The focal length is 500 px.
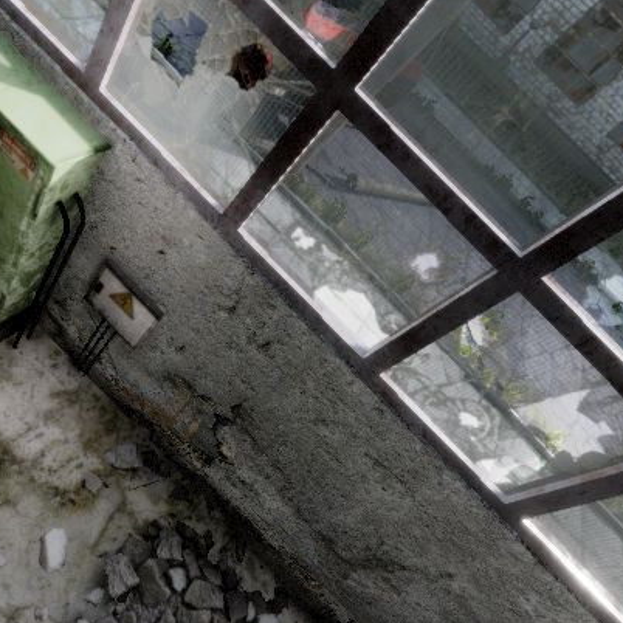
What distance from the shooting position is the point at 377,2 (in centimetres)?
879

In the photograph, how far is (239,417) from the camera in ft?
13.6

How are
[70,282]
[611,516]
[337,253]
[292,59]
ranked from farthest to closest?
[611,516]
[337,253]
[70,282]
[292,59]

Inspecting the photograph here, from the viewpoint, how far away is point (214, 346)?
12.5 feet

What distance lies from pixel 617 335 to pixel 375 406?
14.1 meters

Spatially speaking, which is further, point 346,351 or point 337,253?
point 337,253

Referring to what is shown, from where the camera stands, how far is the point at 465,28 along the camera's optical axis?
866 inches

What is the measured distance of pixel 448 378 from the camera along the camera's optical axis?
8749mm

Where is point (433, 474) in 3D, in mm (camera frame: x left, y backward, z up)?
(-801, -3532, -1077)

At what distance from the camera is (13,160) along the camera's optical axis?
2.99 metres

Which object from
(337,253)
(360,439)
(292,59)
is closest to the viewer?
(292,59)

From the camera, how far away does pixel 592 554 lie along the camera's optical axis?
8.78 metres

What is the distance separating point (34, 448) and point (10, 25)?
3.40 metres

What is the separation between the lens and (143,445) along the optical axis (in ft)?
16.2

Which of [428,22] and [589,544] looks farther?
[589,544]

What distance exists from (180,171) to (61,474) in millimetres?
2968

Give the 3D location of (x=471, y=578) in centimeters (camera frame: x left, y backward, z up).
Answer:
(-115, -392, -192)

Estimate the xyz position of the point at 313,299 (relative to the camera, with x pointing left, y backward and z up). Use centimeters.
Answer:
(0, -331, 9)

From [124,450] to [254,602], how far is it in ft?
6.13

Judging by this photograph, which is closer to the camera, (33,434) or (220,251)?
(220,251)

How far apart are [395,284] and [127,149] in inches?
258

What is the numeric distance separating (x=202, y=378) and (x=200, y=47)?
26.5ft

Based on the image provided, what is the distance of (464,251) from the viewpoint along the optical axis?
11.8 m
